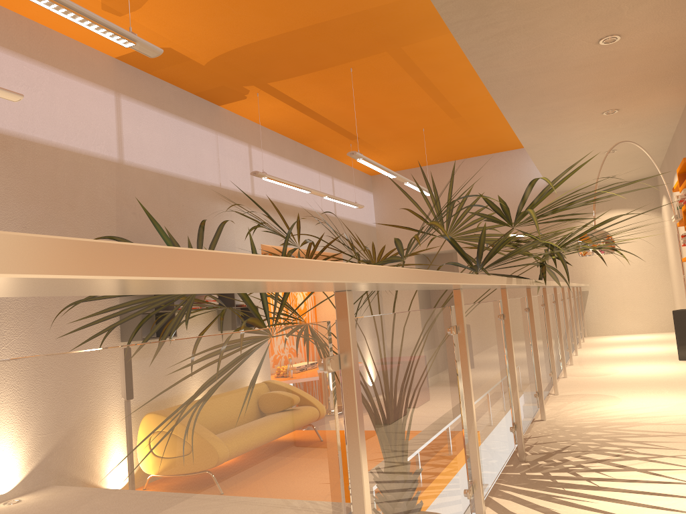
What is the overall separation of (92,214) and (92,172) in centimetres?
39

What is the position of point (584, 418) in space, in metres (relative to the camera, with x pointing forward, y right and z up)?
(3.84, 1.56, -1.04)

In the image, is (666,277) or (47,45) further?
(666,277)

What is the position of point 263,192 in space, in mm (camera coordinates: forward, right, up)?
(8184, -1094, 891)

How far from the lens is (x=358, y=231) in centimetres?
1117

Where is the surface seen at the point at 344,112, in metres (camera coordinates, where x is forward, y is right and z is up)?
(8.10, 0.01, 1.97)

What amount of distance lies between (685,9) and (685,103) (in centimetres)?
239

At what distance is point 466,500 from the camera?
2016 mm

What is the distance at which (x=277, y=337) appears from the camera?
1018 mm

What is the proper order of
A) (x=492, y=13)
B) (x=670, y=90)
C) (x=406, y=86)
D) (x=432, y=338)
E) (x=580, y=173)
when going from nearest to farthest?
1. (x=432, y=338)
2. (x=492, y=13)
3. (x=670, y=90)
4. (x=406, y=86)
5. (x=580, y=173)

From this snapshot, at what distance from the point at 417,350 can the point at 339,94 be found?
615 centimetres

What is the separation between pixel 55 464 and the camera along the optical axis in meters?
0.60

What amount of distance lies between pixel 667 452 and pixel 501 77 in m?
3.10

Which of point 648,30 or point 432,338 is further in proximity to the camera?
point 648,30

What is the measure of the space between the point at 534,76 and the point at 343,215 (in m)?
5.98

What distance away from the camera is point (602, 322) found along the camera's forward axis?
33.6 ft

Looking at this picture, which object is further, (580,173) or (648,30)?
(580,173)

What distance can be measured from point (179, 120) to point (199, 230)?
14.6ft

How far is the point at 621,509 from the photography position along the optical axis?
87.5 inches

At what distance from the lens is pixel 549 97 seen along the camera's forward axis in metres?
5.44

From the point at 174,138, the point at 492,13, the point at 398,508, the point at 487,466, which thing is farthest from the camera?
the point at 174,138

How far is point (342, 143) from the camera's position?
960 centimetres

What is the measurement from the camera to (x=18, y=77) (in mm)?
4858
